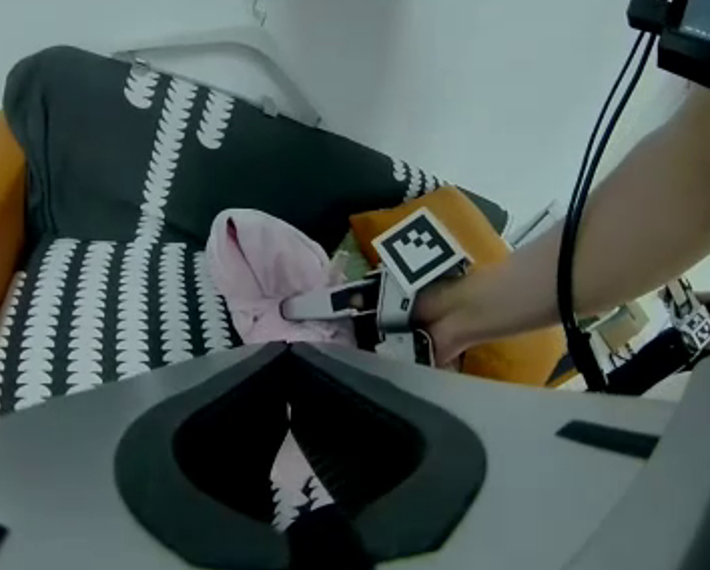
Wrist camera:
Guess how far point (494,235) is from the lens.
0.729 meters
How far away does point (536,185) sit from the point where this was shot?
1.203 meters
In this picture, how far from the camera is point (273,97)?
0.464 meters
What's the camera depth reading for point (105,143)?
0.321 meters
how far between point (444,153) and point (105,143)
0.806 meters
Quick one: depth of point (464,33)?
0.504 meters
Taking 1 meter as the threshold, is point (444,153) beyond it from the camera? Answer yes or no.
no
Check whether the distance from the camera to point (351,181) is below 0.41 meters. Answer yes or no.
no
